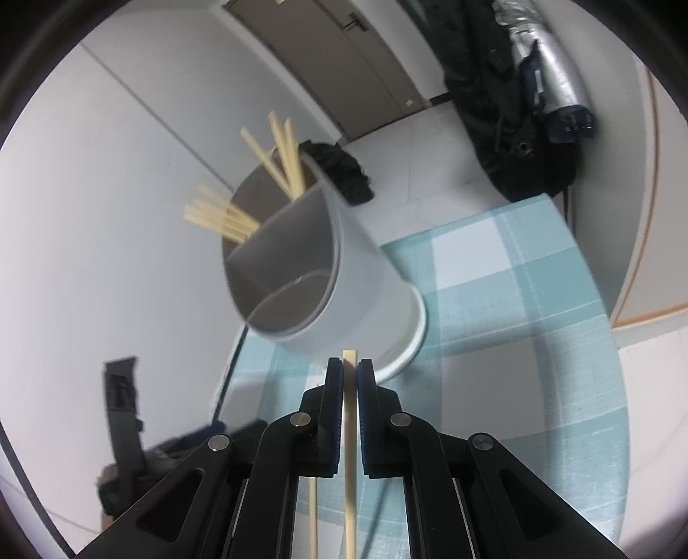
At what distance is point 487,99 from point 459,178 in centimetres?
85.6

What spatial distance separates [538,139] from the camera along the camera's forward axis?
0.240m

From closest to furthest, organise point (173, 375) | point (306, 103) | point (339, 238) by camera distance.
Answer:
point (339, 238) → point (173, 375) → point (306, 103)

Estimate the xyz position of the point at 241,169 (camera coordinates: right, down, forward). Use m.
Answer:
(-0.618, -0.733, 1.285)

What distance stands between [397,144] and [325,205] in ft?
5.912

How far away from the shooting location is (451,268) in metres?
0.248

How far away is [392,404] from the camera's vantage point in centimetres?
8.9

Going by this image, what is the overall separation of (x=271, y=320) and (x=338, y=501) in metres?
0.157

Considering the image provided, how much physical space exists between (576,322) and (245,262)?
26.4cm

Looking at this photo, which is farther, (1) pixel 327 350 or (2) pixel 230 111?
(2) pixel 230 111

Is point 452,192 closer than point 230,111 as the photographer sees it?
Yes

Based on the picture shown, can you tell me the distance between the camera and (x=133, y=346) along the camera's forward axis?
28.88 inches

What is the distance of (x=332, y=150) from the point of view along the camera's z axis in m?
1.167

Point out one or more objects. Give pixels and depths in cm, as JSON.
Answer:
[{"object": "single chopstick", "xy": [349, 430], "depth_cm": 11.3}, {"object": "holder", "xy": [344, 275], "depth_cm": 14.9}]

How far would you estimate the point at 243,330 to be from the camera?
115.5 centimetres

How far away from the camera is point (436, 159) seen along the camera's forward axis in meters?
1.219

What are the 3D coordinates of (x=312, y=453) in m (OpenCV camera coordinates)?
(-0.011, 0.046, 0.068)

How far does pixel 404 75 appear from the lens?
5.236 ft
